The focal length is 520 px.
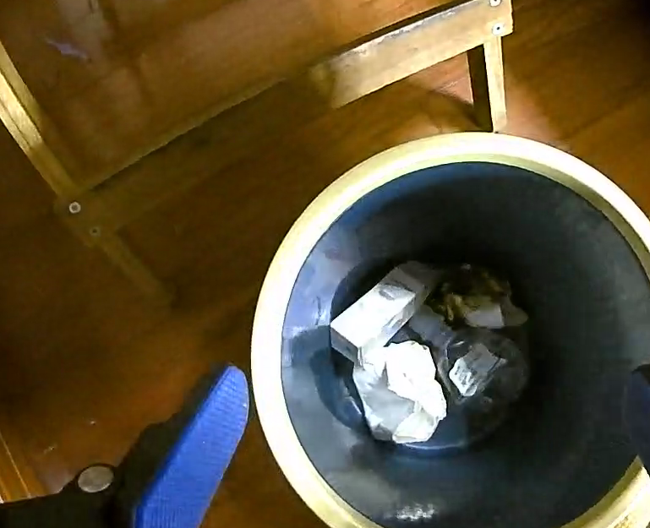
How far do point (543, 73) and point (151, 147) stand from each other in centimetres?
43.9

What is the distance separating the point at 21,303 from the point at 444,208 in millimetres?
469

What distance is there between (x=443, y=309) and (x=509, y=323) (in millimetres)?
60

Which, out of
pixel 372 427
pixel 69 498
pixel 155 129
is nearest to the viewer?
pixel 69 498

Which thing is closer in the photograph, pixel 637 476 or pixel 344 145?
pixel 637 476

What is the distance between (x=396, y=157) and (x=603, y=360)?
0.20 meters

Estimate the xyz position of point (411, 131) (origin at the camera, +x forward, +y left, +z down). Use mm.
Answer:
(534, -89, -140)

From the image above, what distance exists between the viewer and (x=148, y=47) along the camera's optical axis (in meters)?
0.60

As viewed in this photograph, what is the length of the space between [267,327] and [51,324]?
380 mm

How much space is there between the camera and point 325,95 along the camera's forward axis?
0.41 meters

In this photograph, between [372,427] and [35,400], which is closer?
[372,427]

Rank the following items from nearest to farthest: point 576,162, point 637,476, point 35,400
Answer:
1. point 637,476
2. point 576,162
3. point 35,400

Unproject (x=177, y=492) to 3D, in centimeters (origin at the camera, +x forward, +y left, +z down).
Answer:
(8.7, 2.9, 4.2)

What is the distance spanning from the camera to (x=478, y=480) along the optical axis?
366 mm

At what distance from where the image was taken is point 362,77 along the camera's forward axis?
0.41 m

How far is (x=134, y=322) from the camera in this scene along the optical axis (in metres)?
0.51

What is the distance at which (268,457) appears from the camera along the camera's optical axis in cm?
47.4

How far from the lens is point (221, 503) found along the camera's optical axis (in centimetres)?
46.7

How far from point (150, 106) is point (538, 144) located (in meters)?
0.47

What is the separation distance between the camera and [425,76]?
21.56 inches

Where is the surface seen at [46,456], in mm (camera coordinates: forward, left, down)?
(483, 311, 208)

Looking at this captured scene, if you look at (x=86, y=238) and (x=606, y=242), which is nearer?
(x=606, y=242)

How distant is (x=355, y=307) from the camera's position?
1.434 feet
